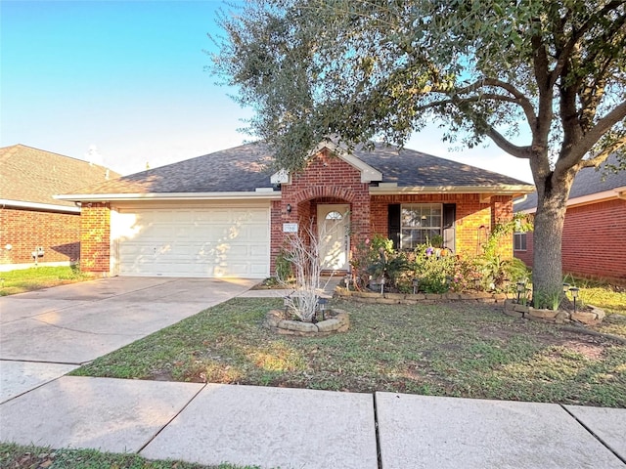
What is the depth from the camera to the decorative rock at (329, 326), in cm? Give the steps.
Opposite edges: (317, 327), (340, 323)
Physical span across the view ≈ 33.7 cm
Span in pixels = √((340 − 317)² + (327 − 323)²) = 23 px
Focal length ≈ 350 px
Depth = focal length × physical span ÷ span in pixels = 350 × 33.7 ÷ 23 = 512.8 cm
